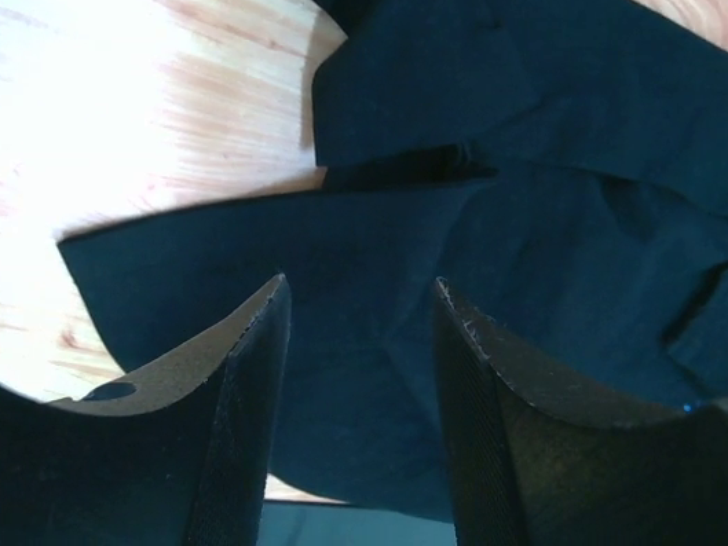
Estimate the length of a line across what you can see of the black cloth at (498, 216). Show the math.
Real size ~ 33.7 cm
Edges: (305, 489), (646, 9)
Size in pixels = sqrt((646 - 305)**2 + (489 - 9)**2) = 589 px
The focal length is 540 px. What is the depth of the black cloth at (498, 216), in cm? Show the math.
Distance from the camera = focal length * real size / size in pixels = 540 * 33.7 / 589 = 30.9 cm
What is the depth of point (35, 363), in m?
0.252
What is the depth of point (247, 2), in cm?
22.5
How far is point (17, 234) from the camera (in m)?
0.230
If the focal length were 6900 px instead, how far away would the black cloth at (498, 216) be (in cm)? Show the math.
Distance from the camera = focal length * real size / size in pixels = 6900 * 33.7 / 589 = 394.8 cm
